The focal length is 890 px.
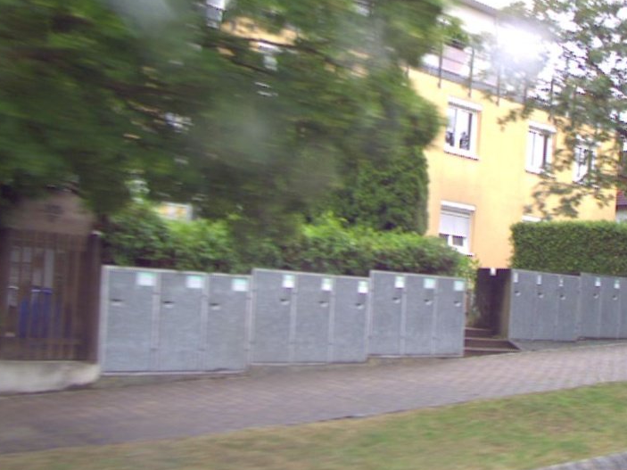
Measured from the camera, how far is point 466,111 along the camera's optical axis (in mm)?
26288

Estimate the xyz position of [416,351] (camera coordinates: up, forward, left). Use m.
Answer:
(-1.71, 13.33, -1.58)

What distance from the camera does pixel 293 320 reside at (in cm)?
1202

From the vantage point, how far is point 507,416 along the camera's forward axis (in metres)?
7.70

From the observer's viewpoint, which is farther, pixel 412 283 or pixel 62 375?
pixel 412 283

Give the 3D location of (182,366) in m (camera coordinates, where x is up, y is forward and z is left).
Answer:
(-1.56, 10.89, 1.60)

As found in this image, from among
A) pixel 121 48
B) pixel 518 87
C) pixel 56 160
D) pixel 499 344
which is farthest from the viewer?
pixel 499 344

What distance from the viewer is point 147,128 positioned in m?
5.21

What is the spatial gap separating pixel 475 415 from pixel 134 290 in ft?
15.2

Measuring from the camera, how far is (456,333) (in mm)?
13886

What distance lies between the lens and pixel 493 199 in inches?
979

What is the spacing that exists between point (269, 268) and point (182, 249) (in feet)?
4.22

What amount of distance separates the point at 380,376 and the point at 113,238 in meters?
3.71

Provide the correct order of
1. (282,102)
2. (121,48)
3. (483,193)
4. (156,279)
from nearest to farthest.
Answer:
(121,48) < (282,102) < (156,279) < (483,193)

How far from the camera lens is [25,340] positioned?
9997 millimetres

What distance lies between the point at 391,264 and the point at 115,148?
8.40 meters

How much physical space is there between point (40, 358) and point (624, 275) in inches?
461

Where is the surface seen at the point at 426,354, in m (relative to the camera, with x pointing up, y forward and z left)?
(-1.77, 13.47, -1.75)

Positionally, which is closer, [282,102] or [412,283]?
[282,102]

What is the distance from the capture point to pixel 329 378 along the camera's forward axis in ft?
36.3

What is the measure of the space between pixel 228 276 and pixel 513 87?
4253mm

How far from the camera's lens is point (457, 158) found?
24035mm

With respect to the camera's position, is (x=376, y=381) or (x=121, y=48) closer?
(x=121, y=48)
